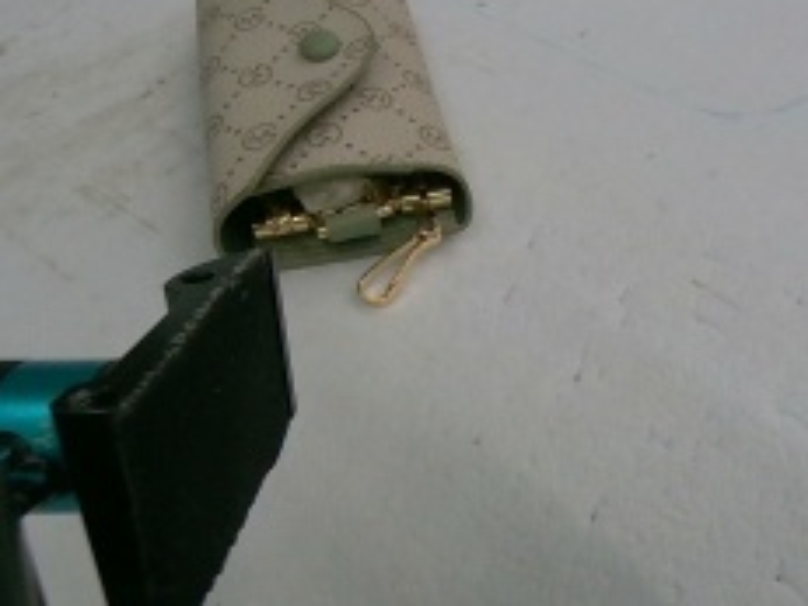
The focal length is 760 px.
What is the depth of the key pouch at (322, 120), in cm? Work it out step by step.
True span ≈ 5.6 cm
Edge pixels: (209, 129), (439, 112)
Apparent span = sqrt((439 - 209)^2 + (129 - 112)^2) = 231 px
Depth = focal length * true span / apparent span = 760 * 5.6 / 231 = 18.4 cm
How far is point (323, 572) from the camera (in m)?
0.142
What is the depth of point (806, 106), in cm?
24.0
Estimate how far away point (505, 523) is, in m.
0.151
